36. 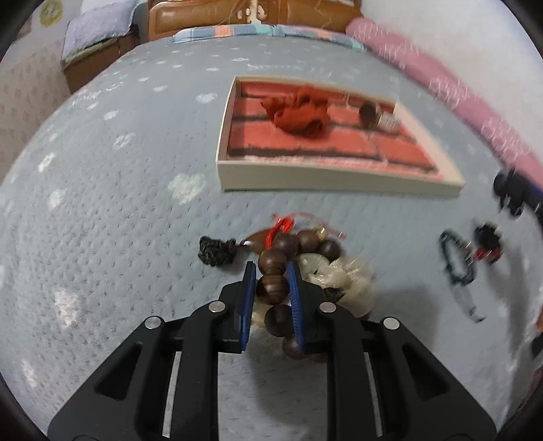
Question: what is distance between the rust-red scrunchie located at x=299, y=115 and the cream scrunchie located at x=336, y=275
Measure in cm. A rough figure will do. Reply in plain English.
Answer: Best guess: 18 cm.

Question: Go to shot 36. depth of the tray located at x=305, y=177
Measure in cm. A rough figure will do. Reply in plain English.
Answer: Close to 18 cm.

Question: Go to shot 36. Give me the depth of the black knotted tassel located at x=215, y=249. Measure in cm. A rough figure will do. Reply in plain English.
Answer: The depth is 14 cm.

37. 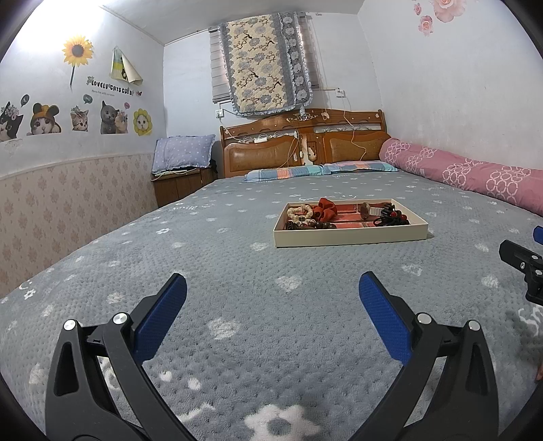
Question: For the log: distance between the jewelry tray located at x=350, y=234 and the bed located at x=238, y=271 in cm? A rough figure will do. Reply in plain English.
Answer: Just about 22 cm.

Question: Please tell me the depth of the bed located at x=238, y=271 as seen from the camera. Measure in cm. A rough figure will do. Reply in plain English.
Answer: It's about 34 cm away.

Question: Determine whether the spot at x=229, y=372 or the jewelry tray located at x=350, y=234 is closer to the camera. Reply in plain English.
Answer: The spot at x=229, y=372 is closest.

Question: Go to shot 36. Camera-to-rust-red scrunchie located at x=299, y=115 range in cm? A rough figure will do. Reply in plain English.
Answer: Somewhere near 23 cm.

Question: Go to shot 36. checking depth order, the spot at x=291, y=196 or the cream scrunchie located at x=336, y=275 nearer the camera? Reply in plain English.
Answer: It's the cream scrunchie located at x=336, y=275.

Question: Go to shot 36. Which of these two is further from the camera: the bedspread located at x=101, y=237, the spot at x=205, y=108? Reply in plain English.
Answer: Farther: the spot at x=205, y=108

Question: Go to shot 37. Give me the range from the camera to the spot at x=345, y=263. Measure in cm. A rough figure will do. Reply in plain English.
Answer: It's roughly 32 cm from the lens.

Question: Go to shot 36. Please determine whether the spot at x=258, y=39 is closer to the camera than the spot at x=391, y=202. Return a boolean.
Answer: false

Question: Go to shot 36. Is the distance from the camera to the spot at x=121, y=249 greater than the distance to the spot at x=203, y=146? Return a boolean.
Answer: false

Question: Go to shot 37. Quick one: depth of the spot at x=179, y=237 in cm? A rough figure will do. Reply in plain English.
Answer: That's 52 cm.

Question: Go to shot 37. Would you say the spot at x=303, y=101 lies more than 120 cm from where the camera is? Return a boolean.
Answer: true

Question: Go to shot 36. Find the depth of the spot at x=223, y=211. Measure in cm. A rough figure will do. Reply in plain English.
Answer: Its depth is about 18 cm.

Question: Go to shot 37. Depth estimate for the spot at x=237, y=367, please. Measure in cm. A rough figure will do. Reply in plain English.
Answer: Its depth is about 15 cm.

